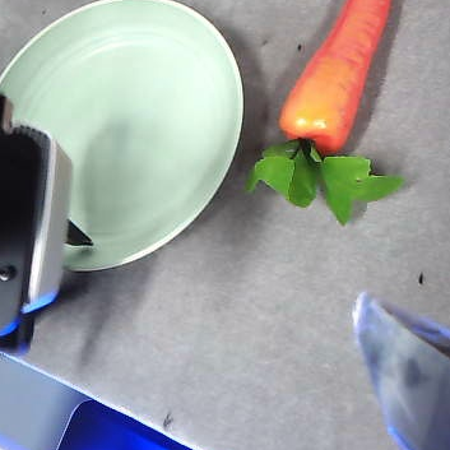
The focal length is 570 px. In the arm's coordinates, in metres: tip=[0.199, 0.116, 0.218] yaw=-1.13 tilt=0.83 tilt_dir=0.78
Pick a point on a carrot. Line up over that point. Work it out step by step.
Carrot: at (319, 111)
Going straight down, the gripper lands at: (287, 387)
Offset right in the image ≈ 0.035 m
Offset up in the image ≈ 0.143 m
Image right, in the arm's axes = (cos(yaw), sin(yaw)) = (cos(-1.13), sin(-1.13)) = (0.427, -0.904)
Image up, in the arm's axes = (-sin(yaw), cos(yaw)) = (0.904, 0.427)
Move = offset right · image right + offset up · image up = 0.035 · (0.427, -0.904) + 0.143 · (0.904, 0.427) = (0.144, 0.029) m
Target = tip + move = (0.199, 0.116) + (0.144, 0.029) = (0.343, 0.145) m
Distance to move = √(0.144² + 0.029²) = 0.147 m
Lined up already (within 0.02 m)? 0.147 ≥ 0.02, so no
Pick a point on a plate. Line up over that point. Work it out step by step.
Plate: at (131, 79)
Going straight down, the gripper lands at: (287, 387)
Offset right in the image ≈ -0.094 m
Offset up in the image ≈ 0.213 m
Image right, in the arm's axes = (cos(yaw), sin(yaw)) = (cos(-1.13), sin(-1.13)) = (0.427, -0.904)
Image up, in the arm's axes = (-sin(yaw), cos(yaw)) = (0.904, 0.427)
Move = offset right · image right + offset up · image up = -0.094 · (0.427, -0.904) + 0.213 · (0.904, 0.427) = (0.152, 0.176) m
Target = tip + move = (0.199, 0.116) + (0.152, 0.176) = (0.351, 0.292) m
Distance to move = √(0.152² + 0.176²) = 0.233 m
Lined up already (within 0.02 m)? 0.233 ≥ 0.02, so no
